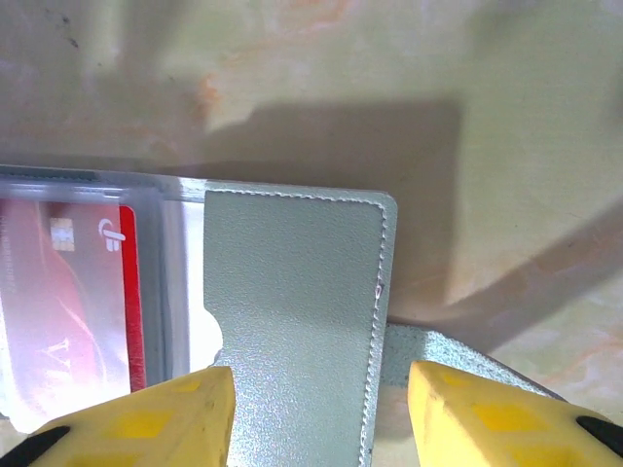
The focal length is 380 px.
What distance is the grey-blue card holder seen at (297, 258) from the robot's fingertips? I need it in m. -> 0.037 m.
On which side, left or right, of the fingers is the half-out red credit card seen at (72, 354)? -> My answer: left.
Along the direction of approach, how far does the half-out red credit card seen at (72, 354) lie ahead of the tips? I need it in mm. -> Still 33 mm.
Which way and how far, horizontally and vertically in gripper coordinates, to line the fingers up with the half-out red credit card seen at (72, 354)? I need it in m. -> The gripper should go 0.087 m to the left and 0.022 m down.
